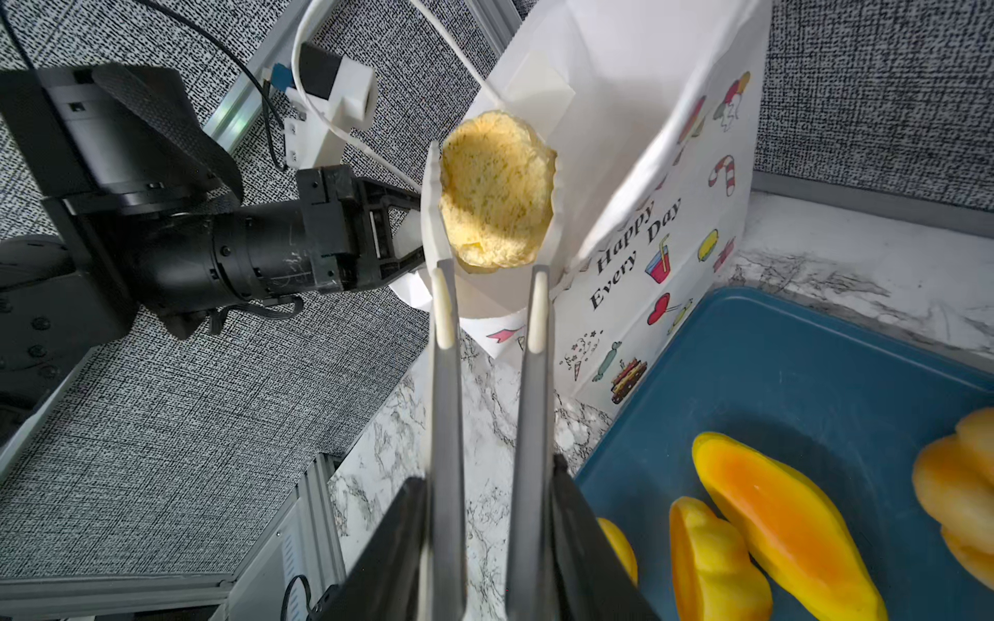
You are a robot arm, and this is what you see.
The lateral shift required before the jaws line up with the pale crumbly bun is 0.005 metres right.
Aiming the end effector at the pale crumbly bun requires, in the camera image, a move up.
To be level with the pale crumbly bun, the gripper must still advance 0.095 metres.
